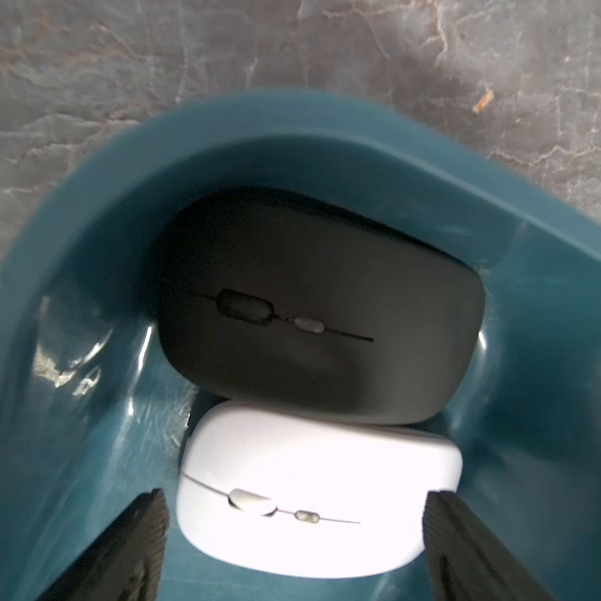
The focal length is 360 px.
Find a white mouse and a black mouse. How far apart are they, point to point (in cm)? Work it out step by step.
White mouse: at (316, 473), depth ≈ 11.8 cm
Black mouse: at (322, 313), depth ≈ 10.5 cm
Offset across the image ≈ 4.9 cm
Depth offset = 11.8 − 10.5 = 1.3 cm
Straight-line distance = √(offset across the image² + depth offset²) = √(4.9² + 1.3²) = 5.1 cm
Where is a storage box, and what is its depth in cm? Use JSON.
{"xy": [577, 313], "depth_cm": 10.3}
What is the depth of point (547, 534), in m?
0.123
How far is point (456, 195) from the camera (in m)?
0.065
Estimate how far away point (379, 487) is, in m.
0.125
